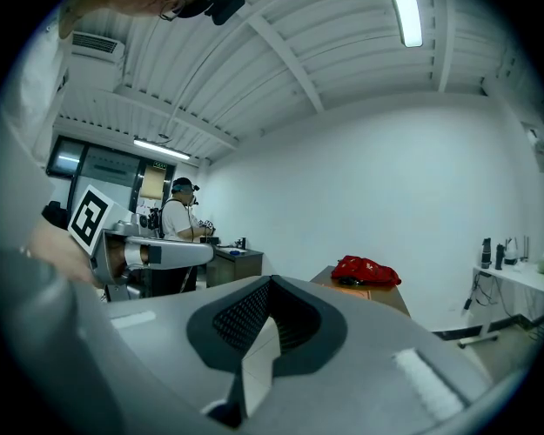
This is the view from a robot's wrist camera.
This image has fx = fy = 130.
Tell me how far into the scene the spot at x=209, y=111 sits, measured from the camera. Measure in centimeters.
Somewhere near 168.2 cm.

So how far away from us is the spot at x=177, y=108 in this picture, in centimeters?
Close to 131.9 cm.

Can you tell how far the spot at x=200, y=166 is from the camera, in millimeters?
It's about 3313 mm away.

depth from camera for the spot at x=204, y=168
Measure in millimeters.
3283 mm or so.

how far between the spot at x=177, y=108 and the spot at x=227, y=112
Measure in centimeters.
It comes to 78.9 cm.

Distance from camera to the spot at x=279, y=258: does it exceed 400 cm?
Nope

